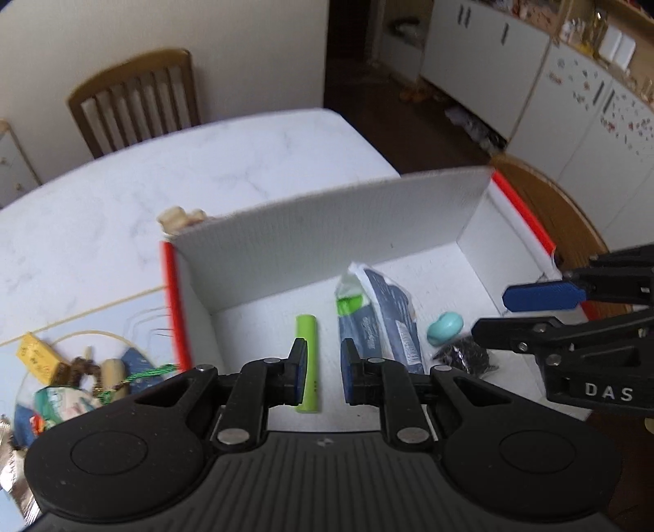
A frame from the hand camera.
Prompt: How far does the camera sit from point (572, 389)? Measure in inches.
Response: Looks like 3.1 in.

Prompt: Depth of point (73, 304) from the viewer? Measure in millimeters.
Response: Maybe 262 mm.

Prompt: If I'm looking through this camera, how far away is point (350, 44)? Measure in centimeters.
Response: The camera is 232.6 cm from point (350, 44).

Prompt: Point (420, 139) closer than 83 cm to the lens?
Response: no

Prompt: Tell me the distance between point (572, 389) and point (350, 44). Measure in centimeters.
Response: Somewhere around 316.4 cm.

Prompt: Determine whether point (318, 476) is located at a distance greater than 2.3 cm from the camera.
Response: yes

